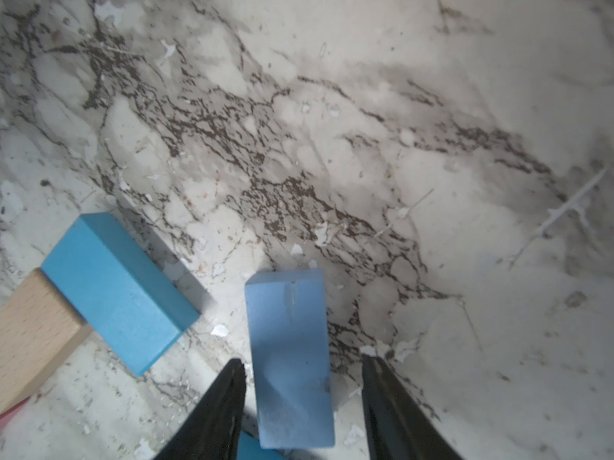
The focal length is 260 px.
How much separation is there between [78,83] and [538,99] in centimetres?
18.0

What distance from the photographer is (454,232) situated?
10.1 centimetres

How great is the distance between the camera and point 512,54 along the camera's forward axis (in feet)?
0.307

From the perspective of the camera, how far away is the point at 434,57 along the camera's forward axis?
9.5cm

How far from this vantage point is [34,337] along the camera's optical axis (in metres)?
0.102

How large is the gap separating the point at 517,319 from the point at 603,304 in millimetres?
30

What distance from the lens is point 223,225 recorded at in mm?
107

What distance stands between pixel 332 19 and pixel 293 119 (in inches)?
1.44

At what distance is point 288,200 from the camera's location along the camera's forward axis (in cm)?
10.4

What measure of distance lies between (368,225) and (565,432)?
109mm

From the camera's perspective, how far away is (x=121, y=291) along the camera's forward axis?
0.320 ft

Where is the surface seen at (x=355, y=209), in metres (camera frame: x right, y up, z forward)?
(0.019, 0.008, 0.102)

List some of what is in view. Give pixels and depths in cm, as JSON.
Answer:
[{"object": "duller blue rectangular block", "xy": [288, 350], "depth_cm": 9.3}]

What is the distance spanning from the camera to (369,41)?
0.096 metres

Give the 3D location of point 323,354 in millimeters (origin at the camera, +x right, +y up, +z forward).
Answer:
(6, -42, 93)
